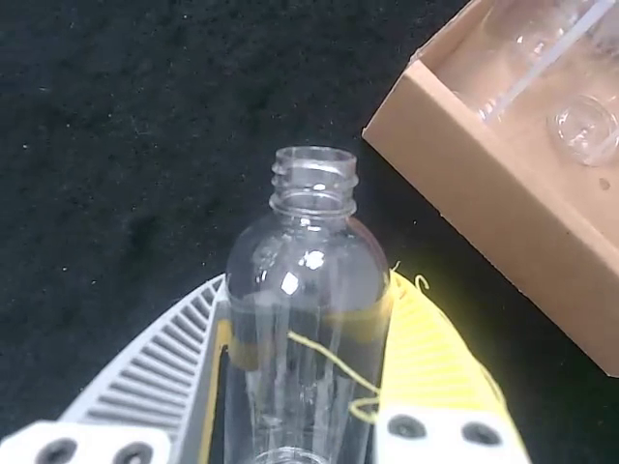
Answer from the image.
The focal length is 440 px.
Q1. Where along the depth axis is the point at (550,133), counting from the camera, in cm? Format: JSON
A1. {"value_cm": 22.6}

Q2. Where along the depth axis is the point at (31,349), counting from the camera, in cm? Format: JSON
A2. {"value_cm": 16.7}

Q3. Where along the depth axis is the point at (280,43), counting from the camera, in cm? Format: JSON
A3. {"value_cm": 21.2}

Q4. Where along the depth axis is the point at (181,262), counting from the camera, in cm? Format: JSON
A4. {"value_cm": 17.9}

